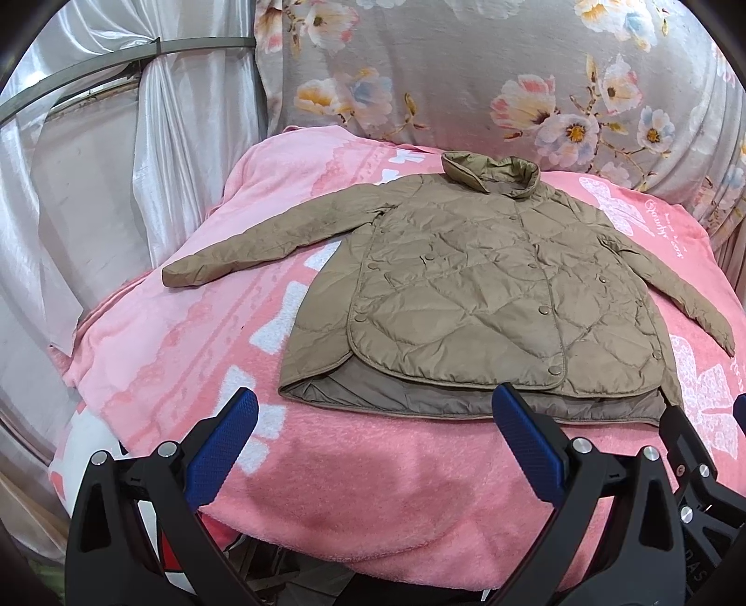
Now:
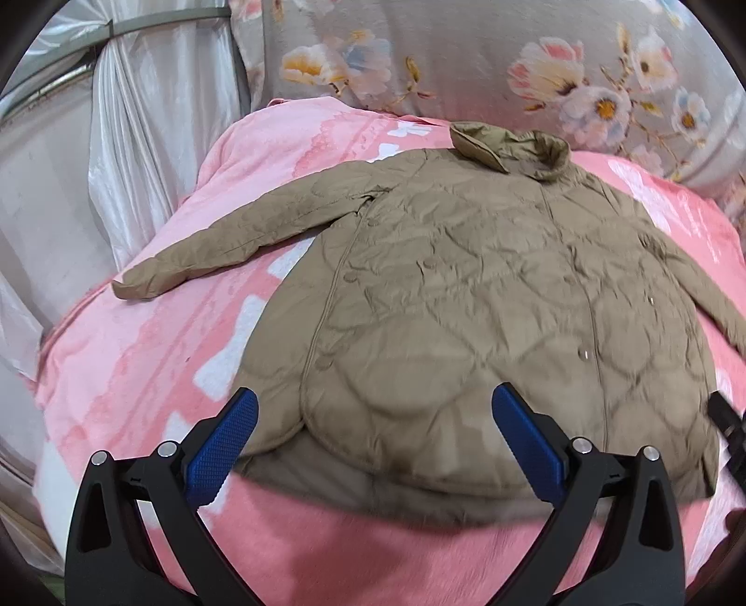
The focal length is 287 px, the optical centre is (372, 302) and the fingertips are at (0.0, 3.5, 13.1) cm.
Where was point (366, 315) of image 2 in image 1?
[387, 288]
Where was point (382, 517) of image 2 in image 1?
[411, 414]
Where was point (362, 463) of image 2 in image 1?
[396, 372]
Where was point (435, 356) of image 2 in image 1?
[437, 309]
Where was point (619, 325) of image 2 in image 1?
[571, 293]
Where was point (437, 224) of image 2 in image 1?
[433, 231]
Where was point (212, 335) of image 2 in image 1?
[262, 310]
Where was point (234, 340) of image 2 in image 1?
[283, 312]
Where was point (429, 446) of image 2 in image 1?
[439, 358]
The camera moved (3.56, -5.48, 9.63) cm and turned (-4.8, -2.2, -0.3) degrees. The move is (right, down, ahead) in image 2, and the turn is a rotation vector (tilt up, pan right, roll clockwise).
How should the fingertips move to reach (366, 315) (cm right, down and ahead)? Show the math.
In image 1: (387, 288)
Lens distortion: small
With the camera's turn undone = (387, 288) rotated by (4.8, 2.2, 0.3) degrees = (398, 264)
Parallax in y = 264 - 315 = -51 px
Pixels from centre = 264 - 302 = -38 px
Depth = (focal length × move down - pixels from centre × move ahead) / parallax = (287 × (-5.48) - (-38) × 9.63) / (-51) = (-1572.76 - (-365.94)) / (-51) = -1206.82 / (-51) = 23.7 cm
Right of the camera = (x - centre x) × depth / focal length = (366 - 372) × 23.7 / 287 = -0.5 cm
Down from the camera = (y - centre y) × depth / focal length = (315 - 302) × 23.7 / 287 = 1.1 cm
Offset = (right, down, depth) - fingertips = (-0.5, 1.1, 23.7) - (0.0, 3.5, 13.1) = (-0.5, -2.4, 10.6) cm
Between the fingers? no
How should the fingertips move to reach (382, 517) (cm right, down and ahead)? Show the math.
In image 1: (411, 414)
Lens distortion: too large to triangulate
Depth by eye ≈ 14.2 cm
Right of the camera ≈ 0.6 cm
Down from the camera ≈ 13.4 cm
Offset = (right, down, depth) - fingertips = (0.6, 13.4, 14.2) - (0.0, 3.5, 13.1) = (0.6, 9.9, 1.1) cm
Between the fingers? no
